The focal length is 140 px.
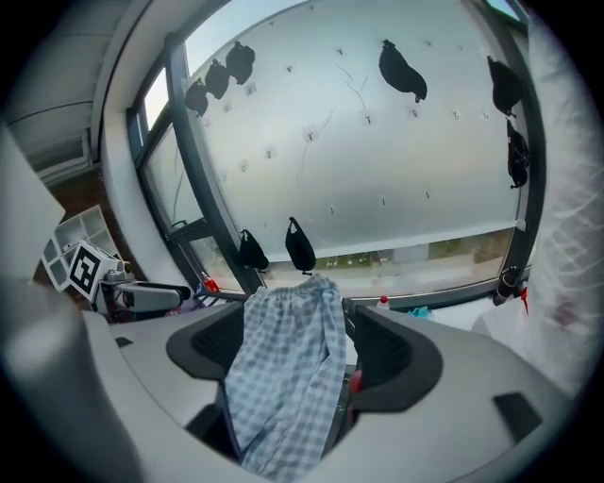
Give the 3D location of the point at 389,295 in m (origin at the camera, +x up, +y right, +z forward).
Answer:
(-0.345, 0.531, 0.727)

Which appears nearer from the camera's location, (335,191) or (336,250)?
(335,191)

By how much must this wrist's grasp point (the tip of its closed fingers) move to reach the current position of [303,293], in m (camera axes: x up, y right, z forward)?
(-0.075, 0.016, 0.203)

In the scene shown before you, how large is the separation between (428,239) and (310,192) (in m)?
0.56

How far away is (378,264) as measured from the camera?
2.531 ft

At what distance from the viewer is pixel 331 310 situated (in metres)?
0.24

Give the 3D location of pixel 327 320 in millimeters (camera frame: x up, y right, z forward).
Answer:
(-147, 51, 230)

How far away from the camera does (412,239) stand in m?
0.52

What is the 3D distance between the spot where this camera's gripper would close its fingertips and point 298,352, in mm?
175

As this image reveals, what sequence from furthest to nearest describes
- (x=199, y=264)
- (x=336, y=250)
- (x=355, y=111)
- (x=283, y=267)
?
(x=199, y=264), (x=283, y=267), (x=336, y=250), (x=355, y=111)

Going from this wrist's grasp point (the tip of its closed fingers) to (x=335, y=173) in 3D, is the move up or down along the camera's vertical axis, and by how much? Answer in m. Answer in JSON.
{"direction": "up", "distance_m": 0.304}

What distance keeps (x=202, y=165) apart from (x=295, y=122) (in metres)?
0.54

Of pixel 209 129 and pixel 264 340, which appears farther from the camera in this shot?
pixel 209 129

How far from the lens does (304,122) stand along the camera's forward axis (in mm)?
459

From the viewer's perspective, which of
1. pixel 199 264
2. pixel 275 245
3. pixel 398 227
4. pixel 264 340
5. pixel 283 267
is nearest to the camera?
pixel 264 340

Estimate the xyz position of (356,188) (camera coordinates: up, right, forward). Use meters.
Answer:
(0.193, 0.222, 0.518)

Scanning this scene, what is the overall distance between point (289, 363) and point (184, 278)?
1612 millimetres

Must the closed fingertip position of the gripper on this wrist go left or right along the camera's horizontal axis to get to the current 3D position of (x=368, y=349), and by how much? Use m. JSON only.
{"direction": "right", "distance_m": 0.045}

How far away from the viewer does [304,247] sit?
0.67 metres

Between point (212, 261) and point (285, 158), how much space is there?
1.06m

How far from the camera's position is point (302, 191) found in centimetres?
59.2

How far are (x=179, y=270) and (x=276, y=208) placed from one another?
135.1cm

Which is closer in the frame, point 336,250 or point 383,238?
point 383,238

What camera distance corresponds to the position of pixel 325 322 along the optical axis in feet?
0.76

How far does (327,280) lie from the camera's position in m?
0.29

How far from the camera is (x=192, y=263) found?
4.295 ft

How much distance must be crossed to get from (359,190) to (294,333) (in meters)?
0.52
